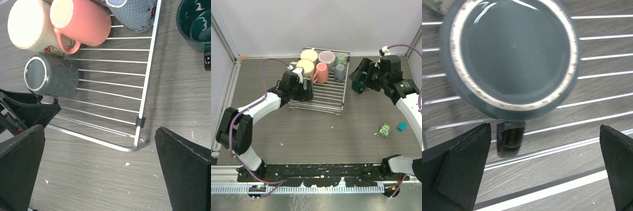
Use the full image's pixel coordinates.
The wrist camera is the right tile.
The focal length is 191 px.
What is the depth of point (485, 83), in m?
0.103
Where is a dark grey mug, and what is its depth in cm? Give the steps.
Location: (513, 53)
Endpoints: (448, 79), (576, 79)
Size in the image = 576 − 448 = 128 px
True size ≈ 7.3 cm
Distance from the camera = focal length × true size / size in the image = 191 × 7.3 / 128 = 10.9 cm
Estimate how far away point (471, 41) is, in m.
0.100
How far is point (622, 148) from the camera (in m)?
0.107
